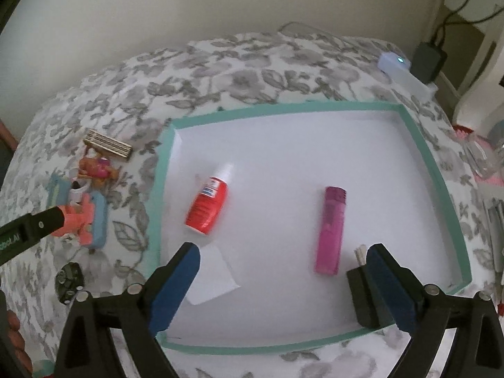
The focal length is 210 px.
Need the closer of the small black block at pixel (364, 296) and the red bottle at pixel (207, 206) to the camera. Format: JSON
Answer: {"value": "small black block"}
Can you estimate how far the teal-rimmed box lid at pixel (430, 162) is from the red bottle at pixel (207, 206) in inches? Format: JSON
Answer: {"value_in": 9.4}
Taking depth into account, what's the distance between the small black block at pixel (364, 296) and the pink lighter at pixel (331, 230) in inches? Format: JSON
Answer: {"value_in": 2.5}
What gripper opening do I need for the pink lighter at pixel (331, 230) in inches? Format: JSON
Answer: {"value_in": 0.8}
